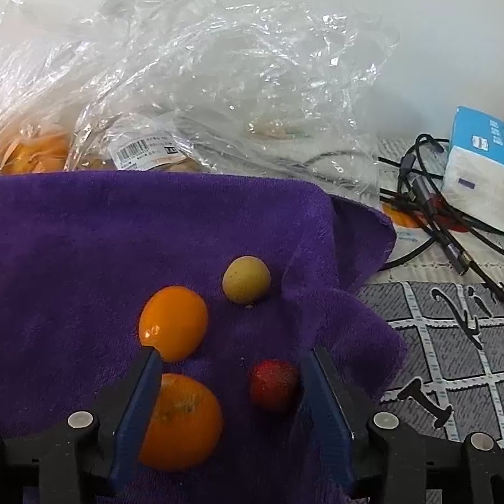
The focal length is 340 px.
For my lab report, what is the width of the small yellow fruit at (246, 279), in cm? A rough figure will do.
Roughly 3cm.

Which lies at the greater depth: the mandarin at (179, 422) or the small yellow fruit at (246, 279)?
The small yellow fruit.

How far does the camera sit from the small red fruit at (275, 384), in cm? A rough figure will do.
Roughly 14cm.

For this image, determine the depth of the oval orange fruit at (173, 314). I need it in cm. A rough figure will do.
Roughly 15cm.

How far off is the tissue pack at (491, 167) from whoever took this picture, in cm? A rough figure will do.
Roughly 20cm.

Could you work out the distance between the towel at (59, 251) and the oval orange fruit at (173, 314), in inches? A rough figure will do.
Roughly 5in.

